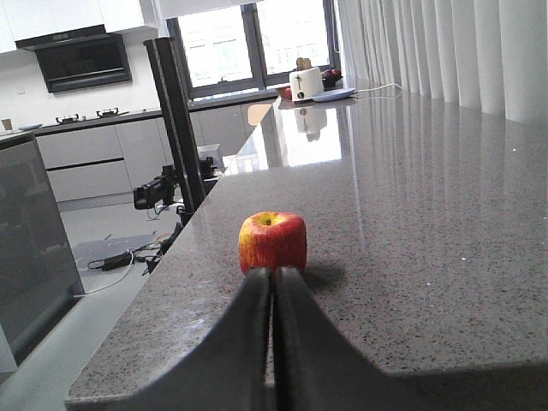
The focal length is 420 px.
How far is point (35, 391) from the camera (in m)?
1.693
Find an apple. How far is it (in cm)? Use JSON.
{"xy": [272, 235], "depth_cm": 37.9}
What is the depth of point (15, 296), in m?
1.931
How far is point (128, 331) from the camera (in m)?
0.377
